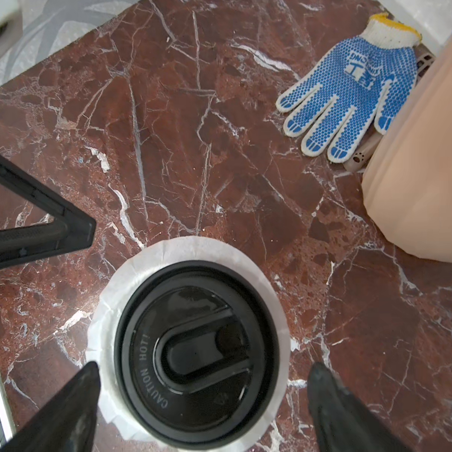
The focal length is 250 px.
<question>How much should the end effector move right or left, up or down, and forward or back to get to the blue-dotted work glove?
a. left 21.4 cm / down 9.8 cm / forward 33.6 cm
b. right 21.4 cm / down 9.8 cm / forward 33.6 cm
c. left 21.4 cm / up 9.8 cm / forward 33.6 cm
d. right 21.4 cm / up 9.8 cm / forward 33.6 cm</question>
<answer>d. right 21.4 cm / up 9.8 cm / forward 33.6 cm</answer>
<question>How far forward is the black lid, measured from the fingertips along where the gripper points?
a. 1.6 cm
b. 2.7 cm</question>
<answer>b. 2.7 cm</answer>
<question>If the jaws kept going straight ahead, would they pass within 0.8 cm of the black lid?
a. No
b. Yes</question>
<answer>a. No</answer>
